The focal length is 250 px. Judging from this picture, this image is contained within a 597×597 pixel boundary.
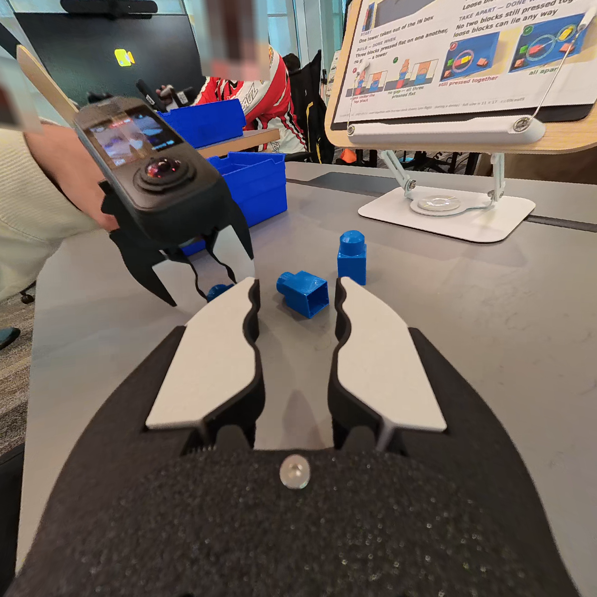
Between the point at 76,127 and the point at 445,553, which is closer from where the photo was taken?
the point at 445,553

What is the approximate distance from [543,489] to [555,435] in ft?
0.118

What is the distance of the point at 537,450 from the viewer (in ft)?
0.487

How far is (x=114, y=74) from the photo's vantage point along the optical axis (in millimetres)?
2775

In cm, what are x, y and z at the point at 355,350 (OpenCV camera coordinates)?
(1.9, 1.7, 8.2)

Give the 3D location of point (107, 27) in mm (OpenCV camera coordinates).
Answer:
(-1993, -2835, 2617)

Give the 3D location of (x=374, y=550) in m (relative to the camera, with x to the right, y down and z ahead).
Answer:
(0.012, 0.040, 0.040)

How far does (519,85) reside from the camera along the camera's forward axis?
9.32 inches

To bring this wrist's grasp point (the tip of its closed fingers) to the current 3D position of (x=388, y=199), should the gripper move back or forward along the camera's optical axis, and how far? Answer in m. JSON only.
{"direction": "forward", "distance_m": 0.333}

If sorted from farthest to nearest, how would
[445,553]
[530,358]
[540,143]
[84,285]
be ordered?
1. [84,285]
2. [540,143]
3. [530,358]
4. [445,553]

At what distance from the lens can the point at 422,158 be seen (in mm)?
2545

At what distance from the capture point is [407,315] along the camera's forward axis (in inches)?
9.75

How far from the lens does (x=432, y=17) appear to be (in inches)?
11.10

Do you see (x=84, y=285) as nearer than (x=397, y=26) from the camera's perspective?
No

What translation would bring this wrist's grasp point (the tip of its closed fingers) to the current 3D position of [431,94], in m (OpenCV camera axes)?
(0.154, -0.226, 0.145)

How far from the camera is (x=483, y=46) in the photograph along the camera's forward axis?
0.253m

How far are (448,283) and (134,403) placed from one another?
29.8 centimetres

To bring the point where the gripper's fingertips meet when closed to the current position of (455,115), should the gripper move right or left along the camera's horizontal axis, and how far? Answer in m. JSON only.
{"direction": "right", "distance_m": 0.173}

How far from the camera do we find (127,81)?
2.857 m

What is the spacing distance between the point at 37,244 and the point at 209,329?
0.254 m

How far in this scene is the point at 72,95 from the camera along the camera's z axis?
264.9 cm

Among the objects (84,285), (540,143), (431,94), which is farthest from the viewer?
(84,285)

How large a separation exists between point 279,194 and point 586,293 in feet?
1.463

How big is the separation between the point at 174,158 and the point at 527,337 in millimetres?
279

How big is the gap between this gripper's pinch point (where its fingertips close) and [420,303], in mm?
171

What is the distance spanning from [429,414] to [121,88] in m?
4.213

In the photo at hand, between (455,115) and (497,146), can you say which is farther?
(455,115)
